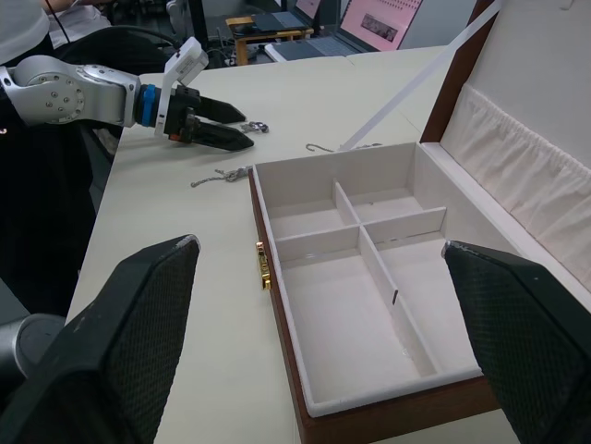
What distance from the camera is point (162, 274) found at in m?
0.073

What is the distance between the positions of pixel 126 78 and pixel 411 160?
0.325 m

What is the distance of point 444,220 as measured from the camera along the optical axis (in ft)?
1.011

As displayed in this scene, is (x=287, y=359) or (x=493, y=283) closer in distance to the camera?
(x=493, y=283)

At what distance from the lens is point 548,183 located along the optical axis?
0.249 m

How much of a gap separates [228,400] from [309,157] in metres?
0.203

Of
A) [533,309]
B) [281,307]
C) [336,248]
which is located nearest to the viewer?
[533,309]

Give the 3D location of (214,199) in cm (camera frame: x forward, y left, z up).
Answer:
(37.3, 8.3, 2.3)

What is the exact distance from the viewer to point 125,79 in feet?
1.316

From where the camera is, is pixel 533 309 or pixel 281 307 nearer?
pixel 533 309

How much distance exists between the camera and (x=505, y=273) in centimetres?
7.4

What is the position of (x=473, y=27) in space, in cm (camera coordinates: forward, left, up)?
(27.7, -13.8, 15.1)

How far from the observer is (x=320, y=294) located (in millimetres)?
275

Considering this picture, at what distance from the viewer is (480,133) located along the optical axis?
305mm

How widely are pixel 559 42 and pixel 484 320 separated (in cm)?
25.0

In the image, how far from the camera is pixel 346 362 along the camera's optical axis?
234 mm

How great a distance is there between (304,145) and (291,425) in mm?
321

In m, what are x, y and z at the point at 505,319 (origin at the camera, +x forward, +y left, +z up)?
(0.075, -0.044, -0.020)

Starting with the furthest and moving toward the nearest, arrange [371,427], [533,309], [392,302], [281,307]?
[392,302], [281,307], [371,427], [533,309]

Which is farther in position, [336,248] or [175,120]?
[175,120]

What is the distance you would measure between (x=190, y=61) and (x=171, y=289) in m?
0.381

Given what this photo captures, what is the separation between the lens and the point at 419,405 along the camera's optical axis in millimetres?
168

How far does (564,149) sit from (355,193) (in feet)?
0.541
